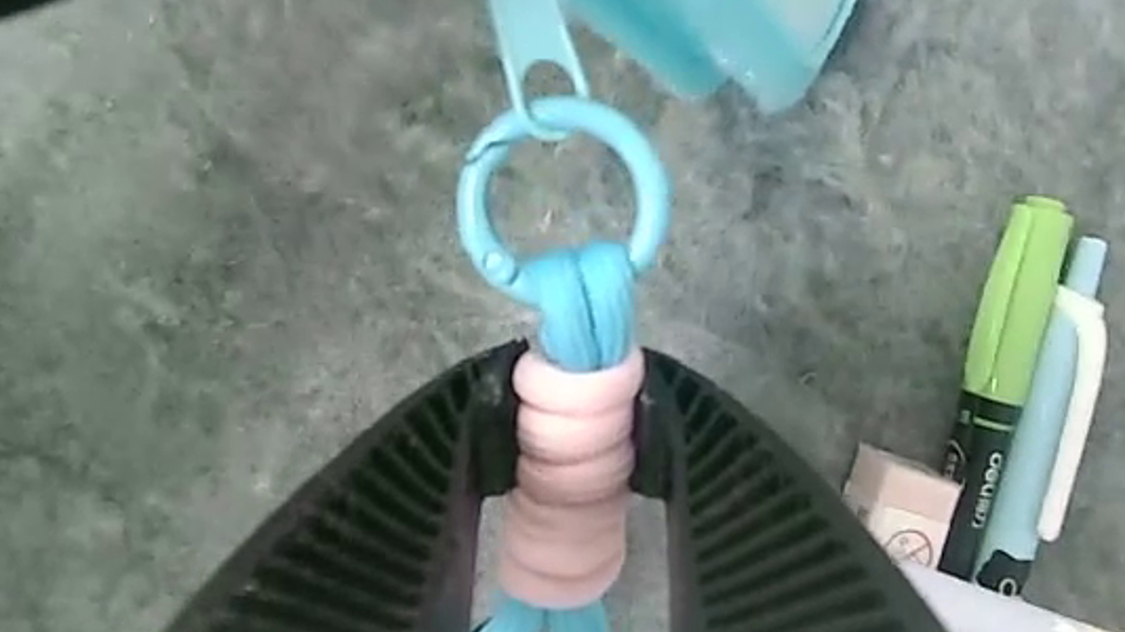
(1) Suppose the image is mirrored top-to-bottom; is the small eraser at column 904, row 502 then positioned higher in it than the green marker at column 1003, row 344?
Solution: Yes
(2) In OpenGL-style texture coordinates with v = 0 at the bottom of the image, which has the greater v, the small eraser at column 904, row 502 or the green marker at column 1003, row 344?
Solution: The green marker
